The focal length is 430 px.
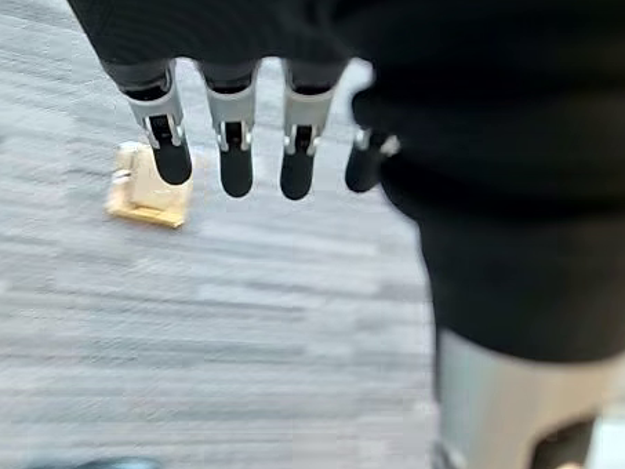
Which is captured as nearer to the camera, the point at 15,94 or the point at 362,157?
the point at 362,157

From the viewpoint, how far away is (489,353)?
2.58 inches

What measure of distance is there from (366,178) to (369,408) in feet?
2.014

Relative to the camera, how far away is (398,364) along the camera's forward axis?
731 mm

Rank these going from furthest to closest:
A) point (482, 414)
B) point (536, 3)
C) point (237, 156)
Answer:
point (237, 156), point (482, 414), point (536, 3)

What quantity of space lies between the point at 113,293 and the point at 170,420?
0.622 ft

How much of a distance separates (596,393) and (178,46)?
9.9 cm

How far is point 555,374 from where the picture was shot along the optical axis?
2.56 inches

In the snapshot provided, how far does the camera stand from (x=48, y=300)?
543 millimetres

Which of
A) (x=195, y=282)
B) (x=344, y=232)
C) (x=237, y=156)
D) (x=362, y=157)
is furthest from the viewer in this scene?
(x=344, y=232)

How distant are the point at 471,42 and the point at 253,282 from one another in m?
0.636

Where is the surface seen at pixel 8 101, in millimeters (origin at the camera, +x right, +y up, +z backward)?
(-417, 182, -590)

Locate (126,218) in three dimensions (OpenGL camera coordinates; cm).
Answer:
(-26.8, 2.2, -61.1)

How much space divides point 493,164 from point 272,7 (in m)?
0.044

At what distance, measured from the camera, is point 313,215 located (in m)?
0.742

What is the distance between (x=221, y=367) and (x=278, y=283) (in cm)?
15.5

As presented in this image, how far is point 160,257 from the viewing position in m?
0.617

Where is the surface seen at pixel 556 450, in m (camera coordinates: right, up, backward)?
(0.047, -0.042, -0.082)

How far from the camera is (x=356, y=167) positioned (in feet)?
0.527

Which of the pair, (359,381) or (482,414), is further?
(359,381)

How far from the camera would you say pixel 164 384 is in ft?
1.878

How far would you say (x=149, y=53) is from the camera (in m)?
0.088
